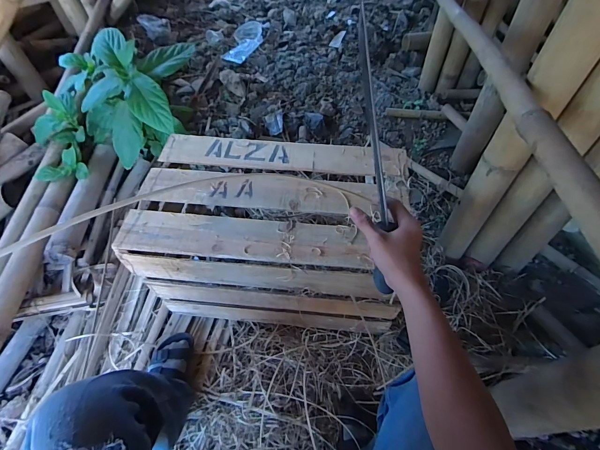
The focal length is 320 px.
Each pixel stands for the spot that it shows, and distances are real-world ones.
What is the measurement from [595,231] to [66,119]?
140.1 cm

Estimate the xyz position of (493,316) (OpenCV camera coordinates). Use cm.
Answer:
(49.4, 23.4, 81.9)

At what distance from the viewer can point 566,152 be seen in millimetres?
410

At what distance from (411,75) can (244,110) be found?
0.837m

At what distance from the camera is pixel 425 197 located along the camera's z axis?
3.831ft

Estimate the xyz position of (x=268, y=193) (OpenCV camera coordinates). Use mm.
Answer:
(-69, -69, 694)

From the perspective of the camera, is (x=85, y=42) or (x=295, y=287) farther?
(x=85, y=42)

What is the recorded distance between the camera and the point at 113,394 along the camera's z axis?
0.397 m

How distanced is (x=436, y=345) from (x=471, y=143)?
0.979 meters

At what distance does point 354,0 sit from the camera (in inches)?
81.99

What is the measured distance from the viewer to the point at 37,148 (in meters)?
1.125

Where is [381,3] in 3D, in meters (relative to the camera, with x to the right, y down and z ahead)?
(0.520, -1.409, 2.041)

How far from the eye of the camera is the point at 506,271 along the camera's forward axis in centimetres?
92.3

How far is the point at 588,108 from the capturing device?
56.9cm

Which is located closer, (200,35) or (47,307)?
(47,307)

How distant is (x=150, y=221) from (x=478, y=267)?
2.871 feet

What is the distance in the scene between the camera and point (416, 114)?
4.455 feet

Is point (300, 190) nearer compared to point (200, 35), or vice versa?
point (300, 190)

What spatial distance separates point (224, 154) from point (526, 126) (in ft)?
1.955

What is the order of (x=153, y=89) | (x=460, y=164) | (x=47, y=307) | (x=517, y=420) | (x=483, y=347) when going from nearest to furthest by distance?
(x=517, y=420) < (x=483, y=347) < (x=47, y=307) < (x=153, y=89) < (x=460, y=164)

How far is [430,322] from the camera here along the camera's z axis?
390 millimetres

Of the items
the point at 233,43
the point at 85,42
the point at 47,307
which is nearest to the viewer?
the point at 47,307

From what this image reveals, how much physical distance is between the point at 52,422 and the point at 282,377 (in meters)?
0.511
